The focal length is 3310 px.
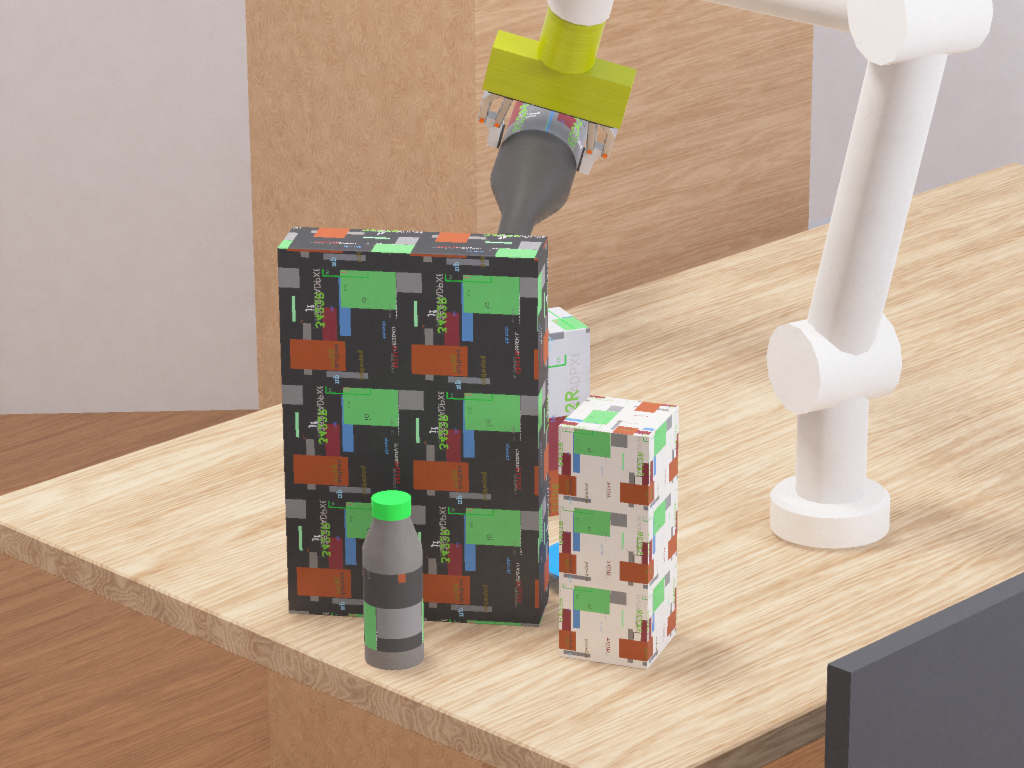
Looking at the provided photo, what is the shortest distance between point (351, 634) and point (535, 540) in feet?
0.538

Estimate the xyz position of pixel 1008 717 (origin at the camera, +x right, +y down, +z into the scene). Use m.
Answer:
(0.346, 0.232, 2.308)

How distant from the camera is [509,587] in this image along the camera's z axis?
8.585ft

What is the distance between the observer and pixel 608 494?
2.510 metres

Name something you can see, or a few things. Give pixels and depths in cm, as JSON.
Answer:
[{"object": "box", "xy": [618, 531], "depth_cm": 251.7}]

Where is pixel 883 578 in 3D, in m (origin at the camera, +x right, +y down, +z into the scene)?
(0.304, 0.159, 2.714)

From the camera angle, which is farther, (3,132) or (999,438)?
(3,132)

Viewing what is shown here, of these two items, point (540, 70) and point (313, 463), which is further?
point (540, 70)

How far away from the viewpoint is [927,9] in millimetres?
2533

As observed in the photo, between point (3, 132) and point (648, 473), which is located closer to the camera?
point (648, 473)

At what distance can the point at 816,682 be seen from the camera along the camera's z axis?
2524 mm

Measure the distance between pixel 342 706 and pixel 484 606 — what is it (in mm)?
1582

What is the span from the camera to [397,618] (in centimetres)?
253.5

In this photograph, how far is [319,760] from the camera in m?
4.241

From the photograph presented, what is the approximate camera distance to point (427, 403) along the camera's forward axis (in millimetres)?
2575

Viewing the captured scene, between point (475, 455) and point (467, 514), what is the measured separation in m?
0.050

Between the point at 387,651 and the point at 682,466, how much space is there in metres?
0.499

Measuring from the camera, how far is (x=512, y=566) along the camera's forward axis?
261.0cm
